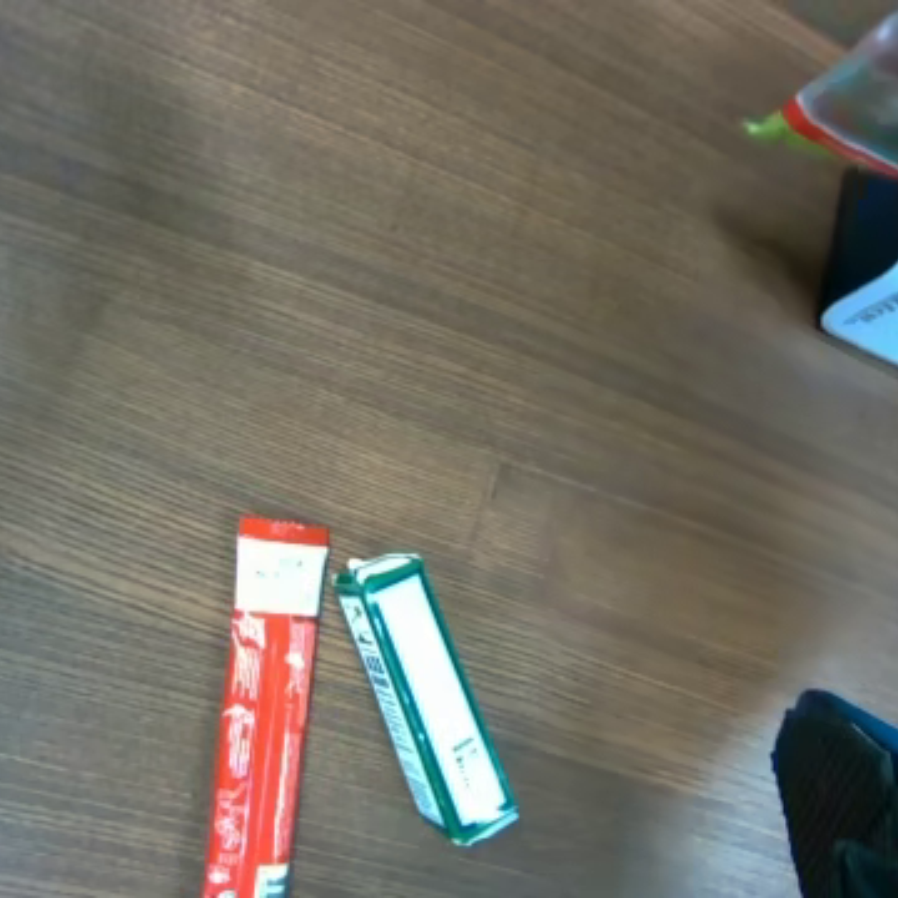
Does the right side of the frame lie nearer to the red packet located at column 283, row 550 than the left side does? no
Is the red packet located at column 283, row 550 farther from the left or right edge of the photo? right
